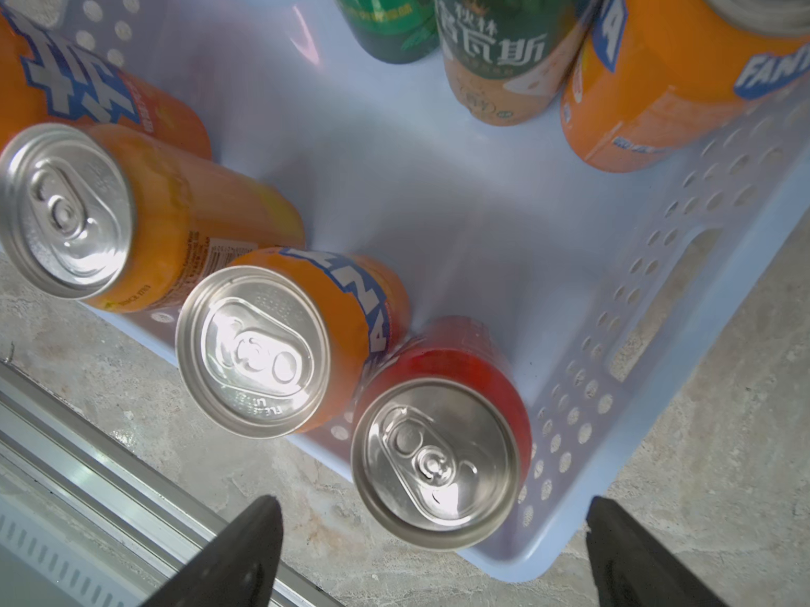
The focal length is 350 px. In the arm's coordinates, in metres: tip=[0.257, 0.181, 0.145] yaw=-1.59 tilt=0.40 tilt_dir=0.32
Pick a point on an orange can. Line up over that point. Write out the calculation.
Orange can: at (25, 79)
Spot straight below the gripper: (437, 500)
Gap right in the picture ≈ -0.161 m
Gap up in the picture ≈ 0.129 m
Picture right, in the arm's axes = (cos(yaw), sin(yaw)) = (cos(-1.59), sin(-1.59)) = (-0.019, -1.000)
Picture up, in the arm's axes = (-sin(yaw), cos(yaw)) = (1.000, -0.019)
Move = gap right * picture right + gap up * picture up = -0.161 * (-0.019, -1.000) + 0.129 * (1.000, -0.019) = (0.132, 0.159) m
Target = tip + move = (0.257, 0.181) + (0.132, 0.159) = (0.389, 0.340) m
Length of the move = sqrt(0.132^2 + 0.159^2) = 0.207 m
Lined up to begin with (within 0.02 m)? 0.207 >= 0.02, so no
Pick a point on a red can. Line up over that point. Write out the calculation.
Red can: at (443, 429)
Spot straight below the gripper: (437, 500)
Gap right in the picture ≈ 0.002 m
Gap up in the picture ≈ 0.020 m
Picture right, in the arm's axes = (cos(yaw), sin(yaw)) = (cos(-1.59), sin(-1.59)) = (-0.019, -1.000)
Picture up, in the arm's axes = (-sin(yaw), cos(yaw)) = (1.000, -0.019)
Move = gap right * picture right + gap up * picture up = 0.002 * (-0.019, -1.000) + 0.020 * (1.000, -0.019) = (0.020, -0.002) m
Target = tip + move = (0.257, 0.181) + (0.020, -0.002) = (0.277, 0.179) m
Length of the move = sqrt(0.020^2 + (-0.002)^2) = 0.02010 m
Lined up to begin with (within 0.02 m)? 0.02010 >= 0.02, so no
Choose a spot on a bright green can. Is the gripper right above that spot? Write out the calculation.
Bright green can: at (387, 10)
Spot straight below the gripper: (437, 500)
Gap right in the picture ≈ -0.032 m
Gap up in the picture ≈ 0.170 m
Picture right, in the arm's axes = (cos(yaw), sin(yaw)) = (cos(-1.59), sin(-1.59)) = (-0.019, -1.000)
Picture up, in the arm's axes = (-sin(yaw), cos(yaw)) = (1.000, -0.019)
Move = gap right * picture right + gap up * picture up = -0.032 * (-0.019, -1.000) + 0.170 * (1.000, -0.019) = (0.171, 0.029) m
Target = tip + move = (0.257, 0.181) + (0.171, 0.029) = (0.428, 0.210) m
Length of the move = sqrt(0.171^2 + 0.029^2) = 0.173 m
Lined up (within 0.02 m)? 0.173 >= 0.02, so no
